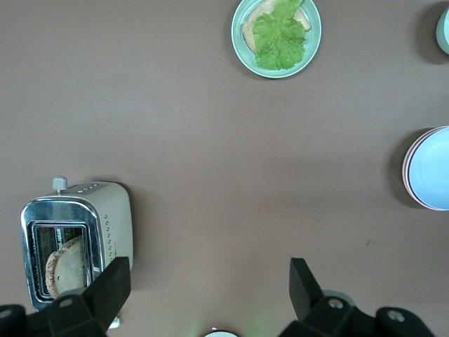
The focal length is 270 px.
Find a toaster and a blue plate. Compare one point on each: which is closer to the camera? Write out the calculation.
Toaster: at (91, 210), depth ≈ 50.0 cm
Blue plate: at (429, 163), depth ≈ 64.1 cm
Depths: 50.0 < 64.1
Answer: toaster
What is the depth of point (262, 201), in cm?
67.7
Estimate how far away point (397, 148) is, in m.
0.66
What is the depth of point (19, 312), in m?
0.10
